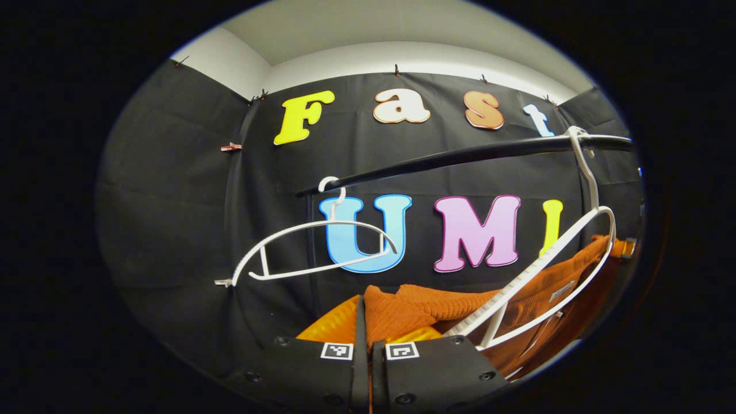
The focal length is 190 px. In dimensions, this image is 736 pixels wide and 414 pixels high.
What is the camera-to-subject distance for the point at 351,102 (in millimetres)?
699

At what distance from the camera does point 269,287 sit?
68.5 cm

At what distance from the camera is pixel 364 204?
625 millimetres

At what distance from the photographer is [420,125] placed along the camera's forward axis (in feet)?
2.053

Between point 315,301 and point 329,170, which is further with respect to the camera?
point 329,170

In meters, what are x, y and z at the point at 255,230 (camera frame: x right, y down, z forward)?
(-0.506, 0.108, 0.716)

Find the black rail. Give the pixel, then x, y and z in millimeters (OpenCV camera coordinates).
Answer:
(460, 156), at (97, -63, 168)

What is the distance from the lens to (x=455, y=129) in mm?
597

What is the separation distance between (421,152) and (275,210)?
63.2cm

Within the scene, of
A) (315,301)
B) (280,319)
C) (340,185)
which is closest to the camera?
(340,185)

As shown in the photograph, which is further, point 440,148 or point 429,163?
point 440,148

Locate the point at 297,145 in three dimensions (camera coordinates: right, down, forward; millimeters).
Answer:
(-304, -315, 713)

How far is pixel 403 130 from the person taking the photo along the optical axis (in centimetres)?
63.5

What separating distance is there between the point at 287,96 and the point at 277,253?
0.957 meters

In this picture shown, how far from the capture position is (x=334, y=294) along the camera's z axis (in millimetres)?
631

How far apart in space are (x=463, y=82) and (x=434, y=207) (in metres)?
0.771

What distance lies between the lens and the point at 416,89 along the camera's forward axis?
0.656 m

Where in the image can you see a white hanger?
(552, 270)

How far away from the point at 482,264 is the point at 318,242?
0.608m

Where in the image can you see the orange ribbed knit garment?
(428, 305)
